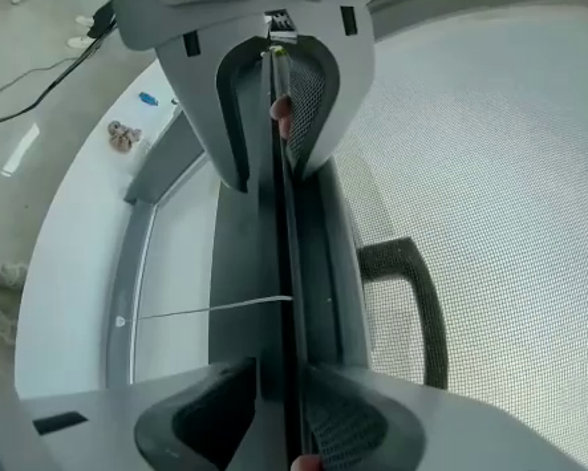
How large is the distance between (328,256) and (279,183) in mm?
58

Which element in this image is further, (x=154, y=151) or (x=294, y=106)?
(x=154, y=151)

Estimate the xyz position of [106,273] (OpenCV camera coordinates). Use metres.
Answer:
(-0.496, 0.089, 0.399)

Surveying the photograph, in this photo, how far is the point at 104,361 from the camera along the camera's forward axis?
1.060 ft

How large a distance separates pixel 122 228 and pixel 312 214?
1.955 ft

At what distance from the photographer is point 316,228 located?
125 millimetres

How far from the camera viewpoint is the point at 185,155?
38.8 centimetres

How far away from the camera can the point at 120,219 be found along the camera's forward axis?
18.10 inches

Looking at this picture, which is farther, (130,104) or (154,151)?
(130,104)

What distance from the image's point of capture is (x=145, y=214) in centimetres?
46.6

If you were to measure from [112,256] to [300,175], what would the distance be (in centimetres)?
57.9

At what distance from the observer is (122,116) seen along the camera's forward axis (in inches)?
21.17

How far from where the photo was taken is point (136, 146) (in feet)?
1.790

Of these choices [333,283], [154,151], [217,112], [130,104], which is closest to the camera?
[217,112]

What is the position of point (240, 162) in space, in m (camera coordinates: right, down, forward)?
(-0.032, -0.046, 0.119)

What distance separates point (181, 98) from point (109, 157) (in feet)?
2.251

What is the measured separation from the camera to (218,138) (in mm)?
92

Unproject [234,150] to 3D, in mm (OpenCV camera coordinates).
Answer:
(-31, -45, 100)

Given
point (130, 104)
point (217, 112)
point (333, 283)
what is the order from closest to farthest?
point (217, 112), point (333, 283), point (130, 104)

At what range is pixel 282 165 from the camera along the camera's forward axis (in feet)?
0.456

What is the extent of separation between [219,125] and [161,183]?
46.4 cm

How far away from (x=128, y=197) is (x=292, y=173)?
1.930 ft

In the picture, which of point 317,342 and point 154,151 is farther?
point 154,151
